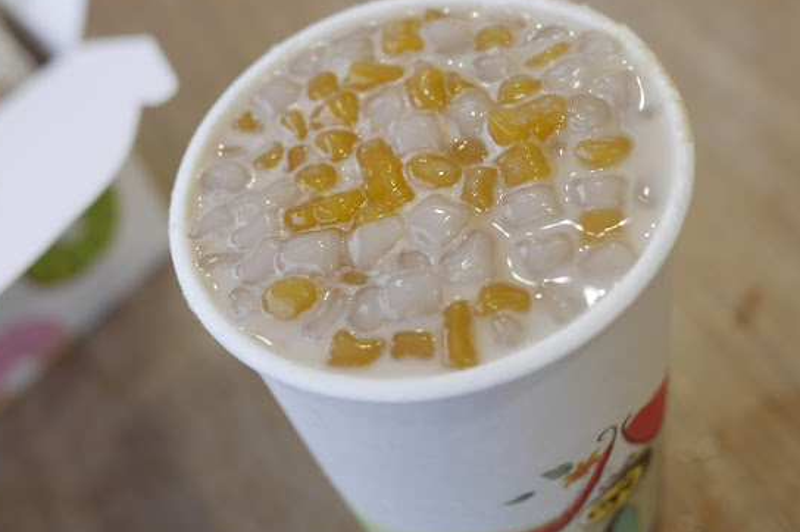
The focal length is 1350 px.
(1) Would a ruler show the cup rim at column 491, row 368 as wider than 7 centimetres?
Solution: Yes.
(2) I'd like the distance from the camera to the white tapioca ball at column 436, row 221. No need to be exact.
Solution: Somewhere near 25 centimetres.
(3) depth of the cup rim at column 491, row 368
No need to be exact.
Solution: Close to 23 centimetres.
